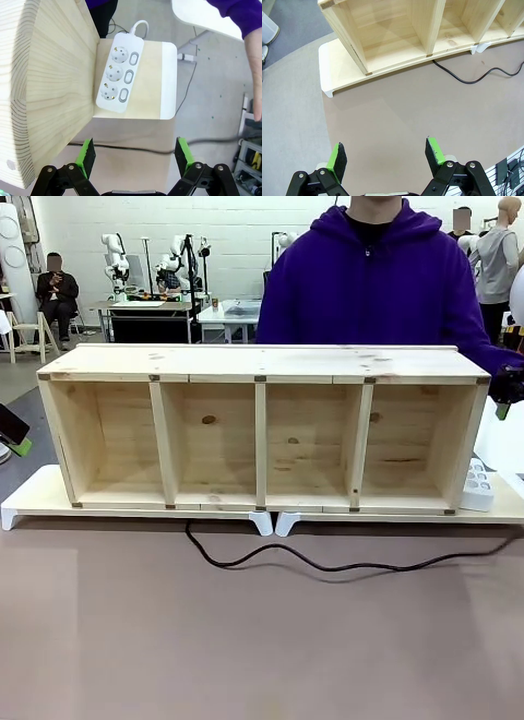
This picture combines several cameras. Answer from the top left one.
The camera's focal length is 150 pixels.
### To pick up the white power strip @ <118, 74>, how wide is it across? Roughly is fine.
7 cm

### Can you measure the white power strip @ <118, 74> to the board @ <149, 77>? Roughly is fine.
9 cm

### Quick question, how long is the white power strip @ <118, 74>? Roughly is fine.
18 cm

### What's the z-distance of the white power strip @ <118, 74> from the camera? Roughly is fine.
32 cm

